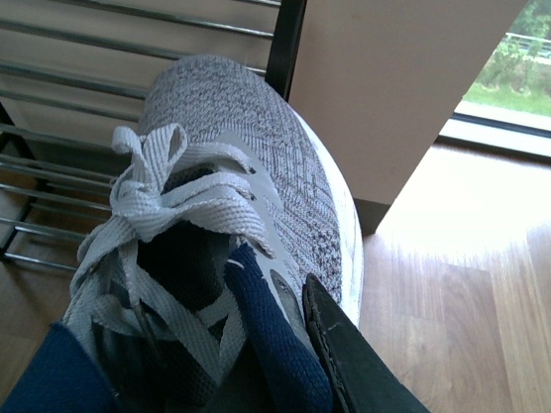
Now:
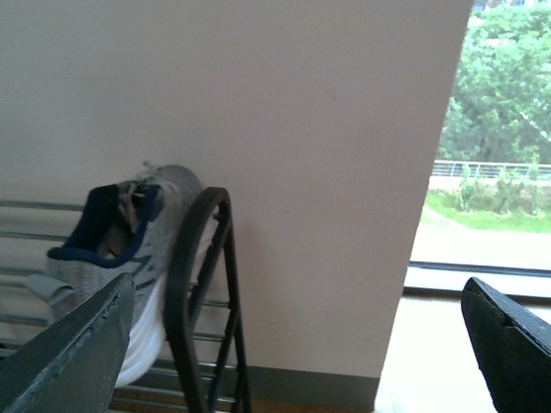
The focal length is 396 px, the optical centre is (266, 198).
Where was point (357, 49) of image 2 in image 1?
out of view
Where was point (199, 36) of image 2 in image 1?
out of view
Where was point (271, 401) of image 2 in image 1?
hidden
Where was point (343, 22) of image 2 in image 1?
out of view
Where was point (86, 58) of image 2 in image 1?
out of view
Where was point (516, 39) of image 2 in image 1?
out of view
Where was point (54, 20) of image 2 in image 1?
out of view
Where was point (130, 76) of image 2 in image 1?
out of view
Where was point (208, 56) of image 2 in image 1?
out of view
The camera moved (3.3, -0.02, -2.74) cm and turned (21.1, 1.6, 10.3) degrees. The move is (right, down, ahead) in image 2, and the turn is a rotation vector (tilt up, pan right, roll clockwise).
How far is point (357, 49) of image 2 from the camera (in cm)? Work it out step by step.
Same point in image 1: out of view, so can't triangulate
Depth ~ 42.2 cm
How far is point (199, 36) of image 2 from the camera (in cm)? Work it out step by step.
Same point in image 1: out of view, so can't triangulate
Depth ~ 43.1 cm
